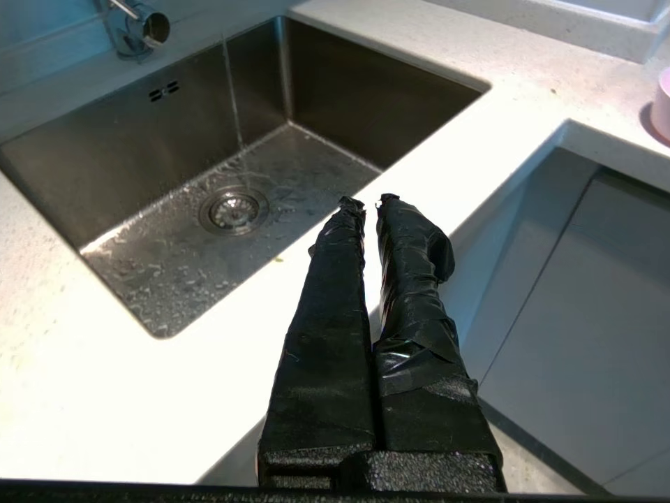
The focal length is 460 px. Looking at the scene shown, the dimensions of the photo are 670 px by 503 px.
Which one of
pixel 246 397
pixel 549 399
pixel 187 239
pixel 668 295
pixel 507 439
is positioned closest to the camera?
pixel 246 397

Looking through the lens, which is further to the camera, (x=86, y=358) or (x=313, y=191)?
(x=313, y=191)

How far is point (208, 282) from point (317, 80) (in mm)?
397

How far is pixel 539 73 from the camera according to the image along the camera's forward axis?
0.594 meters

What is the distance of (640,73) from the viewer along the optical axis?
0.591 meters

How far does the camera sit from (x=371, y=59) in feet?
2.249

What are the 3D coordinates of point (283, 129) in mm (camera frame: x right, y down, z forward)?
(-99, -233, 875)

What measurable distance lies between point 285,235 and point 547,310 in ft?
1.456

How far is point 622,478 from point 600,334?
39.5cm

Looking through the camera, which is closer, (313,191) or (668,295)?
(668,295)

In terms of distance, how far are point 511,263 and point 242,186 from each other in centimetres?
46.1

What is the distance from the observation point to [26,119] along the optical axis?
0.555m

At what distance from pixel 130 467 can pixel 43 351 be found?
0.124 m

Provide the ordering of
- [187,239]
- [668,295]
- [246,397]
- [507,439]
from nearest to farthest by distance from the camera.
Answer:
[246,397], [668,295], [187,239], [507,439]

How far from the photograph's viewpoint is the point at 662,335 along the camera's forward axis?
25.01 inches

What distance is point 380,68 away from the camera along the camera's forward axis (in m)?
0.683

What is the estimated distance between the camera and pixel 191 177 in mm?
775

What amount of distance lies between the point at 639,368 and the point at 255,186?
66.5 cm

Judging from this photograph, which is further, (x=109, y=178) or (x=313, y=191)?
(x=313, y=191)

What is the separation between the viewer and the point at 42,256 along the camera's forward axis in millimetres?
399

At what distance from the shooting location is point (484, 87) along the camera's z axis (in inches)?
23.17

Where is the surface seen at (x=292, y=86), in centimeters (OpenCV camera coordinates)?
(-7.9, -30.0, 83.0)

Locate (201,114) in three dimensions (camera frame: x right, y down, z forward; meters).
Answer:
(-0.216, -0.220, 0.729)
